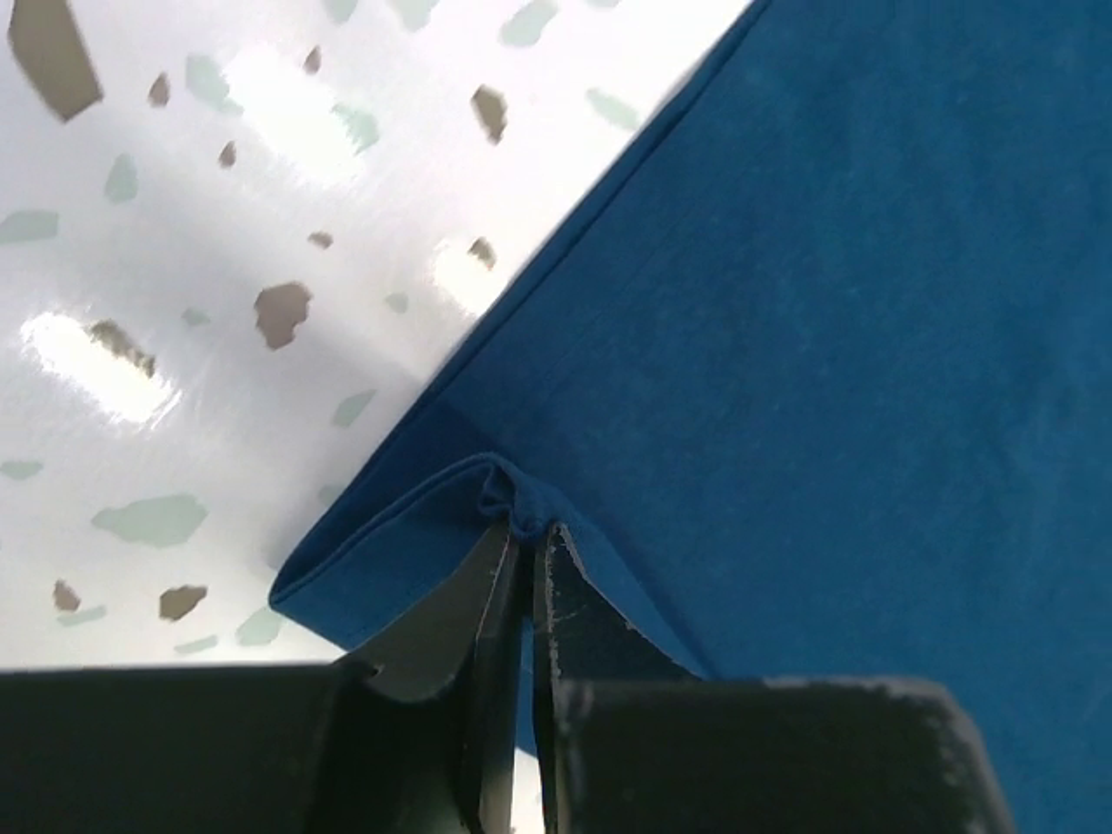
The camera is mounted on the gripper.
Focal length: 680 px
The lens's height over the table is 18.0 cm.
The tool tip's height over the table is 4.9 cm.
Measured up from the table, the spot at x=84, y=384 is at 0.0 cm.
